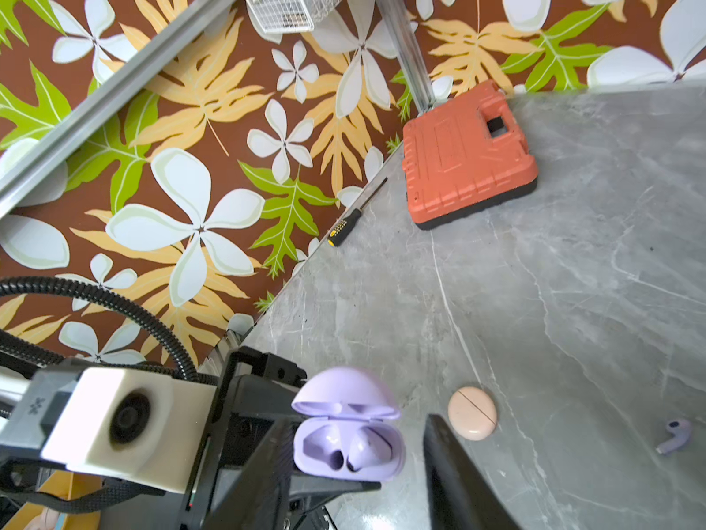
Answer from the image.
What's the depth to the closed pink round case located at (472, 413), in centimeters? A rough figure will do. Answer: 32
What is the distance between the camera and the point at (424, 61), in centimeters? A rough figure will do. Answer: 72
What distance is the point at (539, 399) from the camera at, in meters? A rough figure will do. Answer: 0.31
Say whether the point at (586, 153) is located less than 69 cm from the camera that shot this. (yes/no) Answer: yes
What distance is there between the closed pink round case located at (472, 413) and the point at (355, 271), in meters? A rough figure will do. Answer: 0.30
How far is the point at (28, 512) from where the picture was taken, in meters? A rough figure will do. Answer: 0.58
